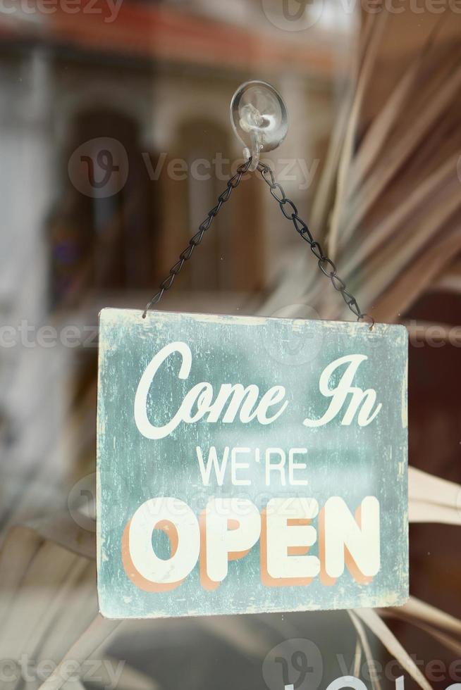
**What is the true 3D distance from the clear suction cup located at 259,118 to point 213,295? Reply in plain English.**
Looks like 125 mm.

**How much distance separates the camera from the clear suction cup? Reply in plain English.**
Depth: 742 mm.

**Give the depth of the distressed teal sign located at 249,465 relative to the camera. Reply in plain English.**
The depth is 665 mm.

**Guess how far point 47,331 is from the lens. Reply in plain English.**
Roughly 742 mm from the viewpoint.

**Point 366,115 and point 383,484: which is further from the camera? Reply in plain English.**
It's point 366,115.

